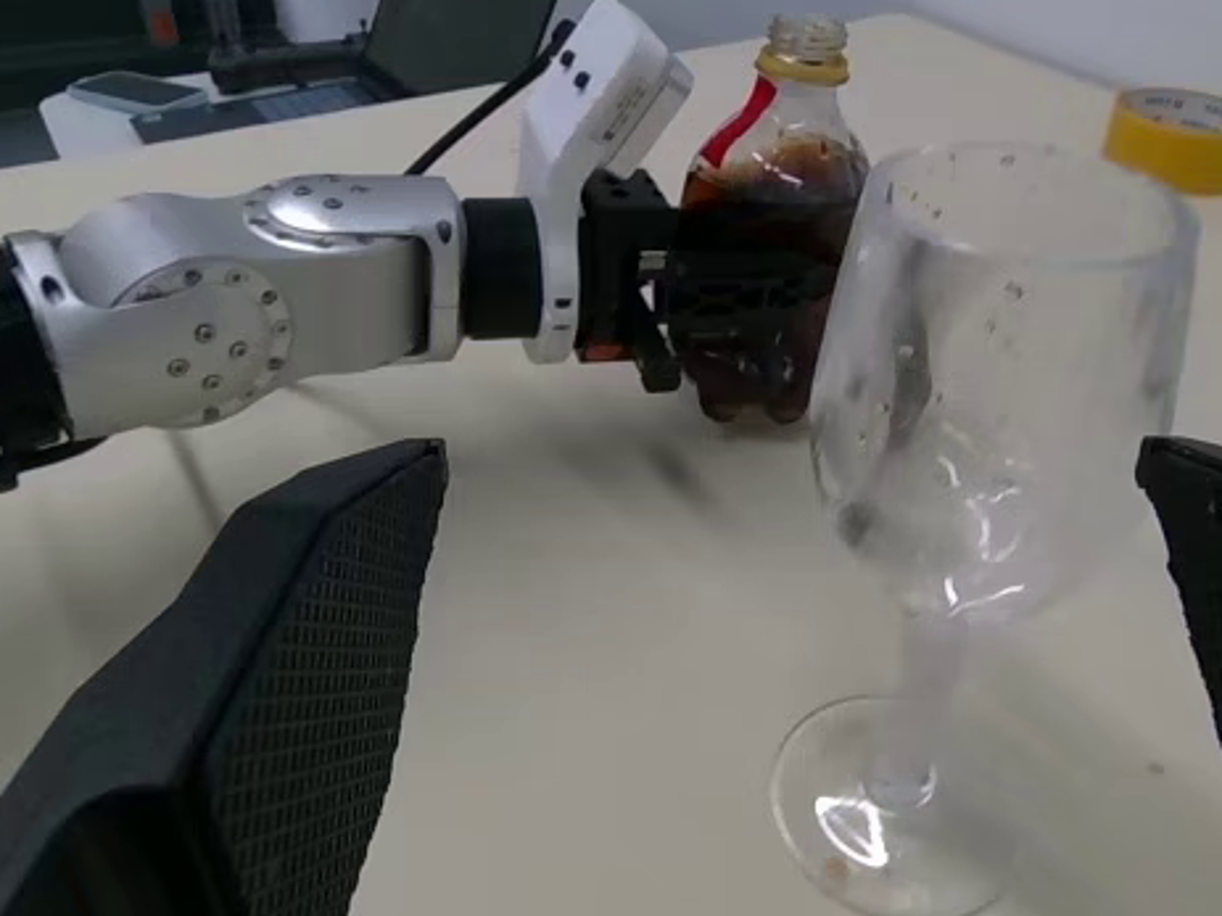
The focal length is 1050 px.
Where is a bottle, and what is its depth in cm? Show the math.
Location: (771, 188)
Edges: (715, 418), (817, 17)
Span in pixels = √((817 − 715)² + (418 − 17)²) = 414 px
Physical span ≈ 15.2 cm
Distance from the camera = focal length × physical span / span in pixels = 1050 × 15.2 / 414 = 38.6 cm
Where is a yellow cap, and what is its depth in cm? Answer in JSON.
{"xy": [1194, 141], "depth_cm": 61.9}
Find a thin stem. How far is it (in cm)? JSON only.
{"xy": [914, 714], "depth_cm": 26.5}
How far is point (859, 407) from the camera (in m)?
0.201
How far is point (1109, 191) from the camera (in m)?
0.196
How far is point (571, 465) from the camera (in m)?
0.392
